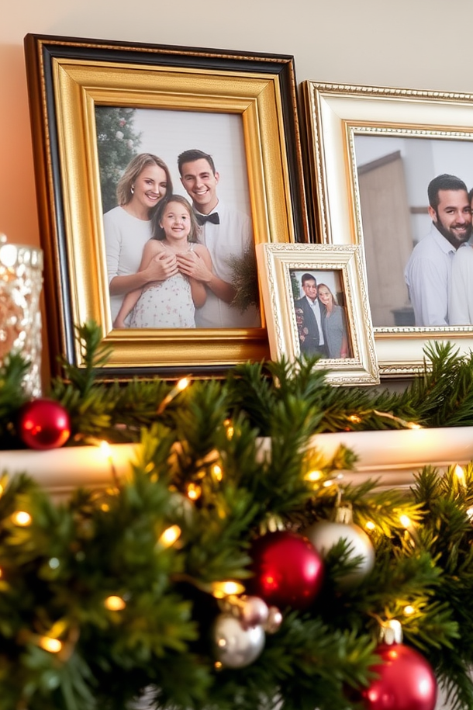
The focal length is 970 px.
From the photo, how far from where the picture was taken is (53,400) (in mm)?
759

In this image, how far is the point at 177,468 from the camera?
73 cm

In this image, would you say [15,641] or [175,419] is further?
[175,419]

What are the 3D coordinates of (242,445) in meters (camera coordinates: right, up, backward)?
(0.00, -0.07, -0.70)

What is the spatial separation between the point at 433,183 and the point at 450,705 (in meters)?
0.55

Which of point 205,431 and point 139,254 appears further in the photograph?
point 139,254

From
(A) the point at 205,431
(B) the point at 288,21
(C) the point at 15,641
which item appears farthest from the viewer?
(B) the point at 288,21

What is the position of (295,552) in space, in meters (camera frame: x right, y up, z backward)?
(0.04, -0.14, -0.70)

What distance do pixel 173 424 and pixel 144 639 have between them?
24 centimetres

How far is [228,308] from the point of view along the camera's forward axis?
3.12ft

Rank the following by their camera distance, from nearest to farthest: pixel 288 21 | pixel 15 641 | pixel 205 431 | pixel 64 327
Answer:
pixel 15 641 < pixel 205 431 < pixel 64 327 < pixel 288 21

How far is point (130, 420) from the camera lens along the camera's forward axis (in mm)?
786

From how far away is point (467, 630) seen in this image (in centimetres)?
81

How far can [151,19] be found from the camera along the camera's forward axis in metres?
1.01

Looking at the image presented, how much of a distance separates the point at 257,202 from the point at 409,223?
18 cm

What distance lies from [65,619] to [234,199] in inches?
19.9

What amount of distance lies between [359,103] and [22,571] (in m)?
0.62

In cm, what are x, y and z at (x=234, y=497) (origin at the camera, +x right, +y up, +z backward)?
(0, -10, -66)

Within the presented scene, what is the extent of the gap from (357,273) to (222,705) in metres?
0.46

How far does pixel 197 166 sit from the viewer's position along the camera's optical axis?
97 cm

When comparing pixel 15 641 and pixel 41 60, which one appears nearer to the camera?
pixel 15 641

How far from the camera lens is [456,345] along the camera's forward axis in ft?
3.35

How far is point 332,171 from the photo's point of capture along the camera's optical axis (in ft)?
3.28
